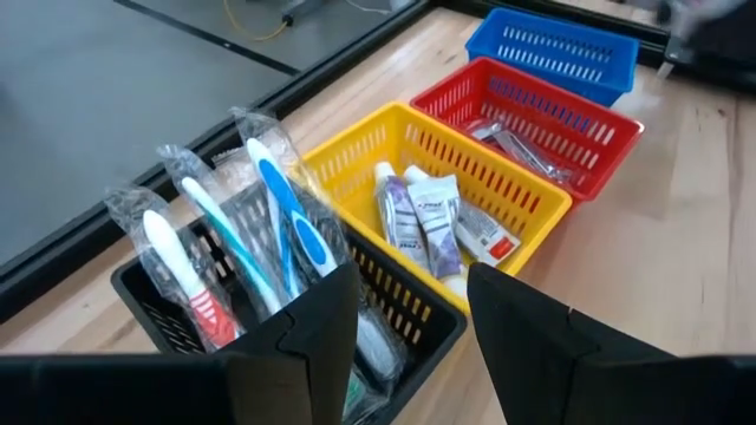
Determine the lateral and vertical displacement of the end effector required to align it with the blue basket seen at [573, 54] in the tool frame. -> To center the blue basket seen at [573, 54] on the tool axis, the gripper moves 201 mm right and 80 mm up.
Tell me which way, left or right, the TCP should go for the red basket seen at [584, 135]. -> That's right.
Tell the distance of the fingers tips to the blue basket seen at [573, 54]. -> I'd put it at 420 mm.
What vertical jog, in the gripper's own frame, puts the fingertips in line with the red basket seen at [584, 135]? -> Just 9 mm up.
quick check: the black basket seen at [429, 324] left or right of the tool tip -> Right for the black basket seen at [429, 324].
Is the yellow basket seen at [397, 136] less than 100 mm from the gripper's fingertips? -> No
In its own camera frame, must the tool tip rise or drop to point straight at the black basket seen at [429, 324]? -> Go down to aim at the black basket seen at [429, 324].
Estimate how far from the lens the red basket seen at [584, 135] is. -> The depth is 324 mm.
